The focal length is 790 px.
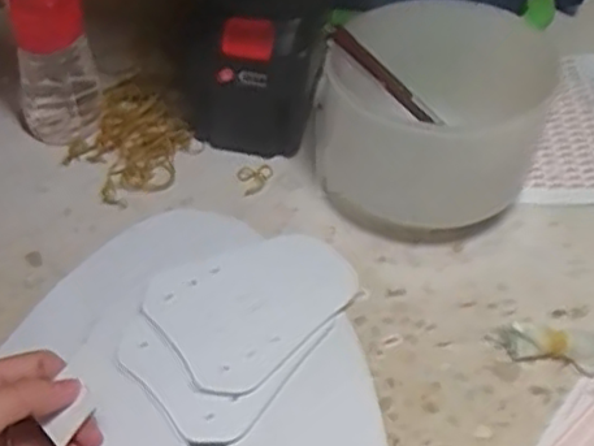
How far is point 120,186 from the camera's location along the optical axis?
0.520 metres

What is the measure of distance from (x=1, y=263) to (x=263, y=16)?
0.734 feet

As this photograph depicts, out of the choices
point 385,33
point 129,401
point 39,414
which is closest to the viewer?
point 39,414

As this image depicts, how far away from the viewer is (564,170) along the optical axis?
21.70 inches

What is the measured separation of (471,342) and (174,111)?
9.90 inches

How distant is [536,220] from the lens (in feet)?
1.725

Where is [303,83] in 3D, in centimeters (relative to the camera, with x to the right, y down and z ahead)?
(0.3, -8.7, 50.4)

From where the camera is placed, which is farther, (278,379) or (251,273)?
(251,273)

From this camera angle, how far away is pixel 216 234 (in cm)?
48.9

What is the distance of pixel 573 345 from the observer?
45.2cm

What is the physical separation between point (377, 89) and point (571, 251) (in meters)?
0.151

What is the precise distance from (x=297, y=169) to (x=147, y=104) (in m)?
0.118

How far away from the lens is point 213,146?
55.0 cm

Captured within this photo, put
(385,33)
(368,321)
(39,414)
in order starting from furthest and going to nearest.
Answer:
(385,33) > (368,321) > (39,414)

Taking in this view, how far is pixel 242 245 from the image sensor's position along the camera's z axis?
0.485 meters

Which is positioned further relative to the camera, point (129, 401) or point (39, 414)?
point (129, 401)

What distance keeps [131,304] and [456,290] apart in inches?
7.37

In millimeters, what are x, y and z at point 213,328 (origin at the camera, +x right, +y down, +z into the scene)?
(-47, 59, 441)

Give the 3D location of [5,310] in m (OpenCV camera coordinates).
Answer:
(-0.173, 0.053, 0.451)

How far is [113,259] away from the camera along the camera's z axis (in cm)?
47.2

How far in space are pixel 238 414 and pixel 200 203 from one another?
15.4 centimetres

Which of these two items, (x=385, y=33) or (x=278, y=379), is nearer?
(x=278, y=379)

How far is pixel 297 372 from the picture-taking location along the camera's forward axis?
432 mm
